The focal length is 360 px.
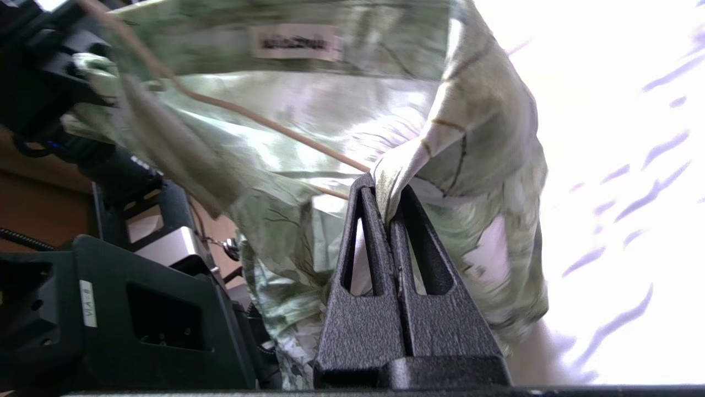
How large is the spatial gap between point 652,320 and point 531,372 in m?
0.120

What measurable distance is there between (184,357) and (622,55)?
0.607 m

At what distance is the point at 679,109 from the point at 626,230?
149mm

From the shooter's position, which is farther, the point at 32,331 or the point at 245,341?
the point at 245,341

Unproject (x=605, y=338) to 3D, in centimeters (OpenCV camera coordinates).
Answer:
(23.9, 13.1, 33.2)

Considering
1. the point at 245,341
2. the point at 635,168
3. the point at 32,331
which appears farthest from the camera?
the point at 245,341

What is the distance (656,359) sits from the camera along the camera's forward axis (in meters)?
0.311

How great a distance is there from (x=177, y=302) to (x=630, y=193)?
1.713 feet

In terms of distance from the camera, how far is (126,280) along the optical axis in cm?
34.5

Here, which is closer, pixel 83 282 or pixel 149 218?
pixel 83 282

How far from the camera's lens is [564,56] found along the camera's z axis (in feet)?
1.460

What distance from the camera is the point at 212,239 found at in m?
0.629

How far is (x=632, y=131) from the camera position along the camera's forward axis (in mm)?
385

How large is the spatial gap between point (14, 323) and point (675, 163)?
602mm

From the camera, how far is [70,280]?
28.3 cm

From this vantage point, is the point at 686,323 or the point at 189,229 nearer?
the point at 686,323

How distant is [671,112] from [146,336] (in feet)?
1.990

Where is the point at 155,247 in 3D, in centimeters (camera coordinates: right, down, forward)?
(-31.6, 7.5, 55.7)

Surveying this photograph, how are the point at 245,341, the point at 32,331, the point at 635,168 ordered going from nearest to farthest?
the point at 32,331
the point at 635,168
the point at 245,341

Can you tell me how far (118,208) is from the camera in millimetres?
622

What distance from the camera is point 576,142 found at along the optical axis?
404 millimetres

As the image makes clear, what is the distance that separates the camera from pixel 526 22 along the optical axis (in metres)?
0.480

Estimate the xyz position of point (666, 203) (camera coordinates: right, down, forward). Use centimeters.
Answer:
(31.2, 0.3, 34.9)
